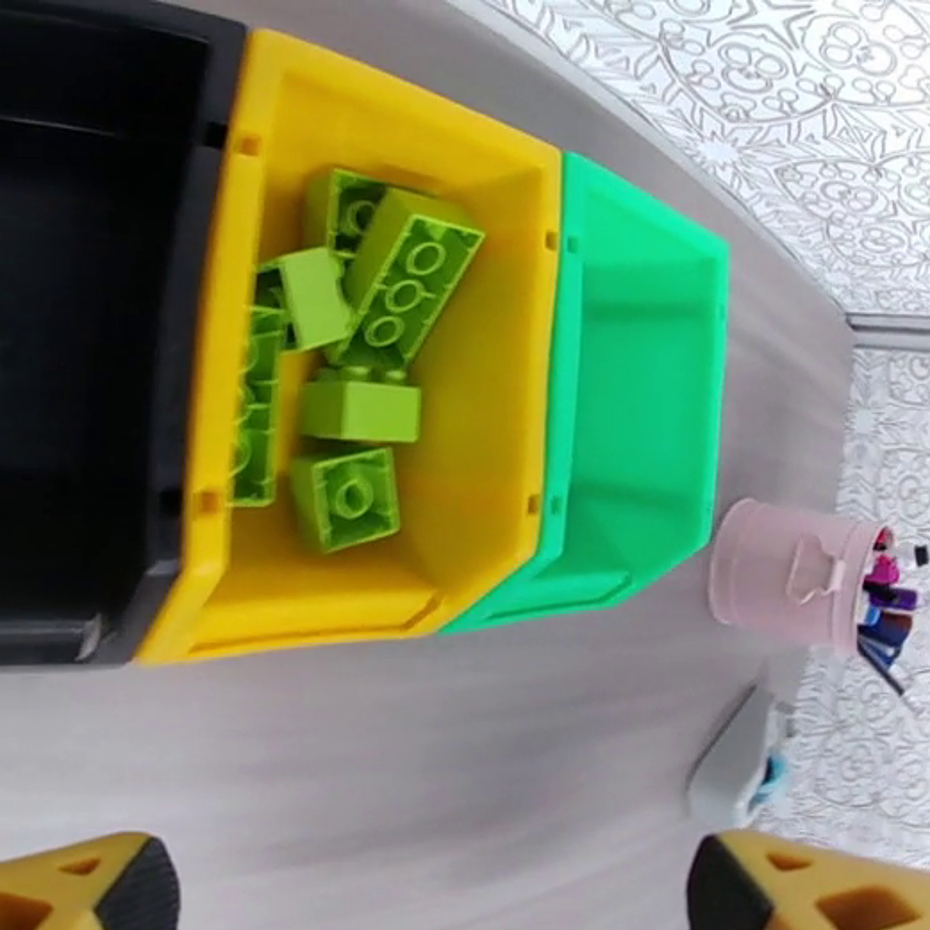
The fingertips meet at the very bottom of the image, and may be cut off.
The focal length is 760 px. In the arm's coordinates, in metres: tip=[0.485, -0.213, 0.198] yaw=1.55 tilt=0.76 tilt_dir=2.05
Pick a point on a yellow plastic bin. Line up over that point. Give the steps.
Yellow plastic bin: pixel (482, 427)
Where the gripper would land: (98, 645)
Gap right in the image ≈ 0.129 m
Gap up in the image ≈ 0.058 m
Image right, in the arm's axes = (cos(yaw), sin(yaw)) = (cos(1.55), sin(1.55)) = (0.021, 1.000)
Image up, in the arm's axes = (-sin(yaw), cos(yaw)) = (-1.000, 0.021)
Move = gap right · image right + gap up · image up = 0.129 · (0.021, 1.000) + 0.058 · (-1.000, 0.021) = (-0.055, 0.130) m
Goal = tip + move = (0.485, -0.213) + (-0.055, 0.130) = (0.430, -0.083) m
Length of the move = √((-0.055)² + 0.130²) = 0.141 m
Lined up before moving (within 0.02 m)? 0.141 ≥ 0.02, so no
